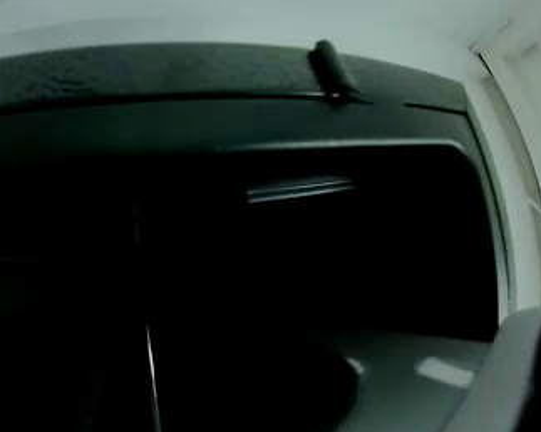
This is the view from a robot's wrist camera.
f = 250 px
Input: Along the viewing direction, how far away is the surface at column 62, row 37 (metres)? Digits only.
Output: 0.33
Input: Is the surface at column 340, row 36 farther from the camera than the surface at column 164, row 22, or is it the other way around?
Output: surface at column 340, row 36
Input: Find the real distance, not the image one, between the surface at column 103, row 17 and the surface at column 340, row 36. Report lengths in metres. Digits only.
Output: 0.67
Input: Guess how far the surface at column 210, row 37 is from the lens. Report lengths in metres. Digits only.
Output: 0.50
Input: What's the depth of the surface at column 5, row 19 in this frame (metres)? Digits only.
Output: 0.24
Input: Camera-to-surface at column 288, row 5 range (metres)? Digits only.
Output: 0.59
